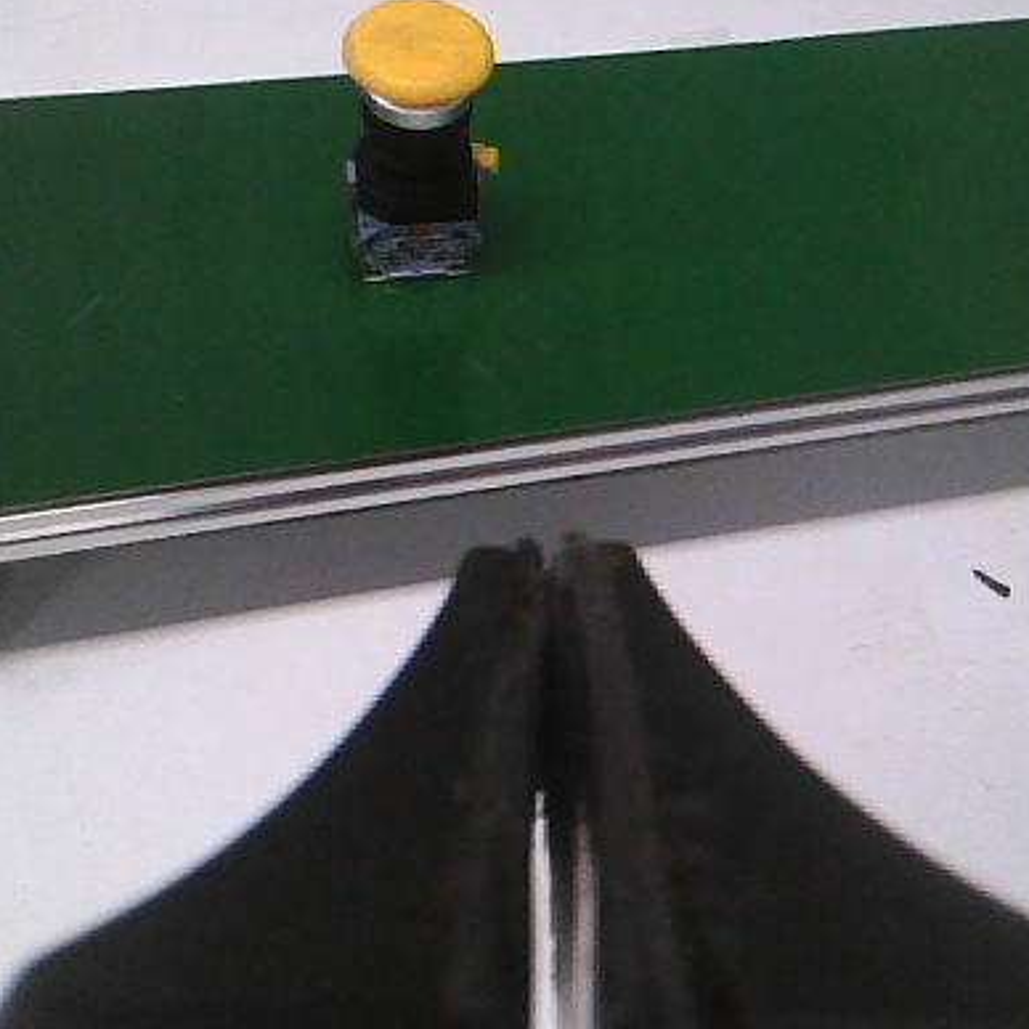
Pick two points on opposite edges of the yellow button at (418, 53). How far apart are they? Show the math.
Real size ≈ 3.7 cm
Opposite edges: (343, 53), (494, 53)
Size in the image = 494 − 343 = 151 px
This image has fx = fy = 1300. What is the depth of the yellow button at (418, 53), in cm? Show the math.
Depth = focal length × real size / size in the image = 1300 × 3.7 / 151 = 31.9 cm
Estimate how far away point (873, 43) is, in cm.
45.6
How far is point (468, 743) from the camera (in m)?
0.083
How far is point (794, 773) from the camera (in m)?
0.079
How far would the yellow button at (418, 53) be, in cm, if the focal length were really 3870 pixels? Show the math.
Depth = focal length × real size / size in the image = 3870 × 3.7 / 151 = 94.8 cm
